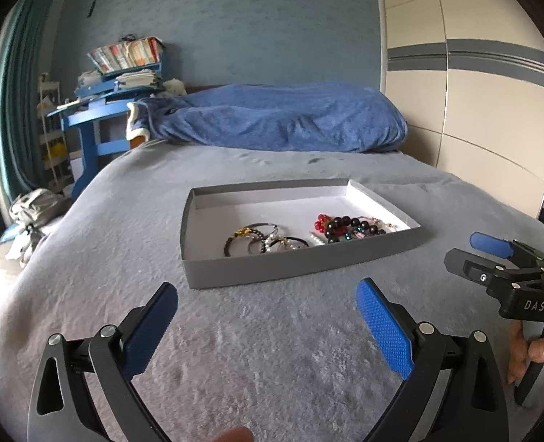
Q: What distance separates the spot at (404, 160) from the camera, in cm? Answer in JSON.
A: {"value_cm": 86.1}
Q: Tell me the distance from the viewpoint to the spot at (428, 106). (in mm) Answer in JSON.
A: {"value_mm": 1224}
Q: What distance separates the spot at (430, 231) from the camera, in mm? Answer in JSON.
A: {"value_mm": 311}
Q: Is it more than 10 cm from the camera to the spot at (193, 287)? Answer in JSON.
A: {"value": true}
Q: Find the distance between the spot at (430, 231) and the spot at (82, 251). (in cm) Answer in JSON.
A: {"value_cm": 52.8}
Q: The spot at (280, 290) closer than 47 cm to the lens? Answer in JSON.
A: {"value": true}
